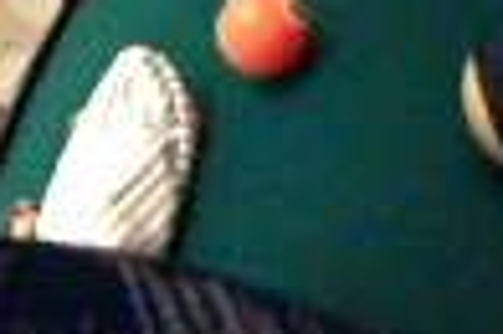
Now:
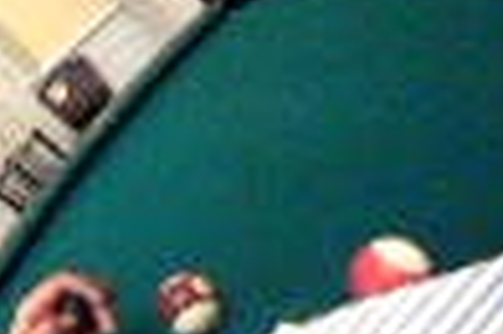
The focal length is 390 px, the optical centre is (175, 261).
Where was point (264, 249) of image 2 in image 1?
hidden
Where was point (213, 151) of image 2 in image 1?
[53, 124]
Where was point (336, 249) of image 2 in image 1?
hidden
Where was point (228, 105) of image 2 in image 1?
[62, 86]
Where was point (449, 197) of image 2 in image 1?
hidden
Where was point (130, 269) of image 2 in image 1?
hidden
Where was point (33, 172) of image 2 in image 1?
out of view
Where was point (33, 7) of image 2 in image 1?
out of view
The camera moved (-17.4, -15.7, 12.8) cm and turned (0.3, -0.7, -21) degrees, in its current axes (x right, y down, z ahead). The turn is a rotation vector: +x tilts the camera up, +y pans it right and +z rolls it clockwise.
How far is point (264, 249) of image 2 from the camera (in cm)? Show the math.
In image 1: hidden, so can't triangulate
Depth ≈ 39.3 cm
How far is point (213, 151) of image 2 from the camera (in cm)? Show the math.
In image 1: (53, 124)
Lens distortion: too large to triangulate
Depth ≈ 57.9 cm
